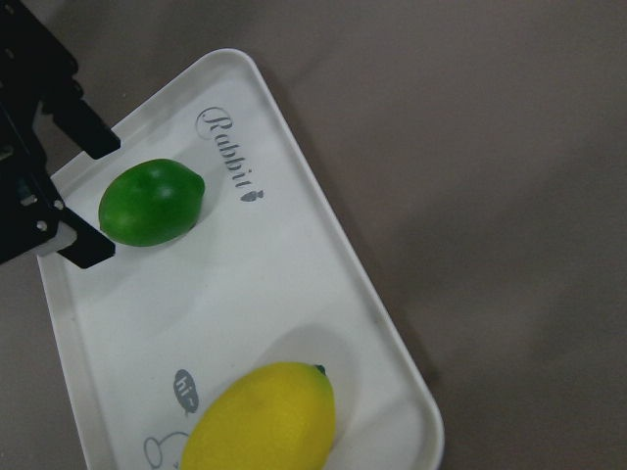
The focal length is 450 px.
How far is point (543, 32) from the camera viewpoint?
10.03 inches

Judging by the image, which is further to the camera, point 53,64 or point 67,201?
point 67,201

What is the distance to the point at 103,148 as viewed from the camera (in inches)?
11.26

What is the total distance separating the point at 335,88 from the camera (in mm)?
299

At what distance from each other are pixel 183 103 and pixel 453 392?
271mm

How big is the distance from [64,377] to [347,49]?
311 millimetres

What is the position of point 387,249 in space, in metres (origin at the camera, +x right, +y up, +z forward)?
(0.042, -0.009, 0.263)

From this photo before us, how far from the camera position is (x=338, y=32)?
1.006 feet

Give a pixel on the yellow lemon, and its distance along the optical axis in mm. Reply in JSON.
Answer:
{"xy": [261, 422], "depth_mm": 216}

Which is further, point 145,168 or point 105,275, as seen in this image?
point 105,275

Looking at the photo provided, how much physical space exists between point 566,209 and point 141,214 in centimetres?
24.3

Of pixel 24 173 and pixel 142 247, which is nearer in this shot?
pixel 24 173

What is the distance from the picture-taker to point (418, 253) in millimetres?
256

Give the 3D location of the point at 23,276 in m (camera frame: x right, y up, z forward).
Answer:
(-0.241, -0.036, 0.374)

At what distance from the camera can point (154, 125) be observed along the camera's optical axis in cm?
34.9

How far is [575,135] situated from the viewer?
0.237 meters

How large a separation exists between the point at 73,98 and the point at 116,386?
19.2cm

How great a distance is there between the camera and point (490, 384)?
229 mm
